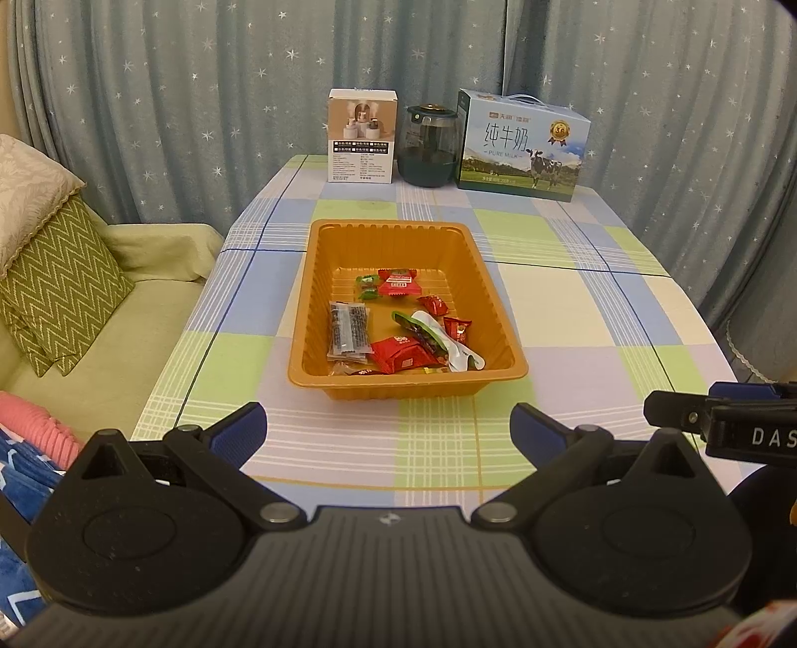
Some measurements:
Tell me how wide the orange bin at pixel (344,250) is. 21.5 cm
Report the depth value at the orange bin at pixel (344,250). 50.8 cm
